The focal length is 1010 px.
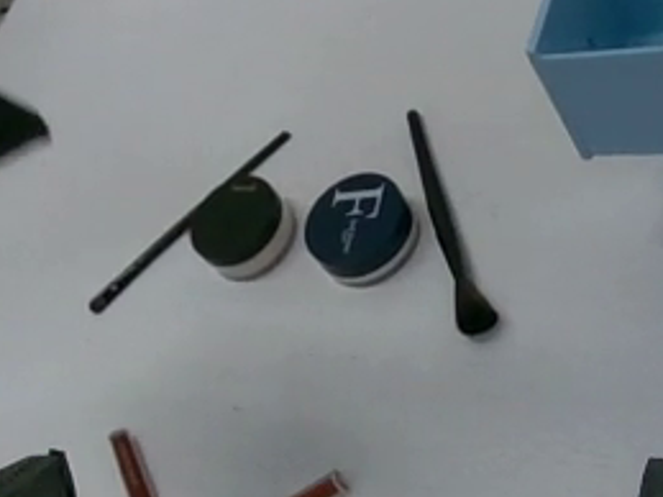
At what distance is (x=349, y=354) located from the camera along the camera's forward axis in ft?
1.838

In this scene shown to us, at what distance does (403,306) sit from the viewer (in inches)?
22.10

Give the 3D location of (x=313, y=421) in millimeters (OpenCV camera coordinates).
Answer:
(-10, 95, 547)

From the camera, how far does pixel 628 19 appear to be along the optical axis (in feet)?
1.521

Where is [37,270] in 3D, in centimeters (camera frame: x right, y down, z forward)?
(-21.0, 1.7, 73.6)

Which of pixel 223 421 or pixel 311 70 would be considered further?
pixel 311 70

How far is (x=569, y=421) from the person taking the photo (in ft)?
1.559

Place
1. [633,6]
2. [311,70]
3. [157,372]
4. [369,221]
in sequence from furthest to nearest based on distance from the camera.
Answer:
[311,70]
[157,372]
[369,221]
[633,6]

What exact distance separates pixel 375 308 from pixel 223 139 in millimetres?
207

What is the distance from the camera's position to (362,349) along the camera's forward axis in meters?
0.558

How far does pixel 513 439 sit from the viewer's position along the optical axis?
485 millimetres

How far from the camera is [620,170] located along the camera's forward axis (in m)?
0.542

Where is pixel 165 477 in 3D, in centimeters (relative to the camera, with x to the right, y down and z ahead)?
(-9.6, 13.3, 57.6)

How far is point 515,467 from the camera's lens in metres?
0.476

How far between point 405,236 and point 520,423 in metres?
0.135

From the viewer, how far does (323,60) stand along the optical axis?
2.331ft

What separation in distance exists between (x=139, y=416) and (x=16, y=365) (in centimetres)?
12.8

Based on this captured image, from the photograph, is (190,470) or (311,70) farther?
(311,70)

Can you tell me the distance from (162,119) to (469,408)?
1.202ft

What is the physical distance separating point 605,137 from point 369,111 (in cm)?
24.5

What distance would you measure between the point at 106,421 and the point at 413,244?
22.0cm

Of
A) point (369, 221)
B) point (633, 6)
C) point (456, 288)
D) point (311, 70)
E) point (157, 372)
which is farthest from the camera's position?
point (311, 70)
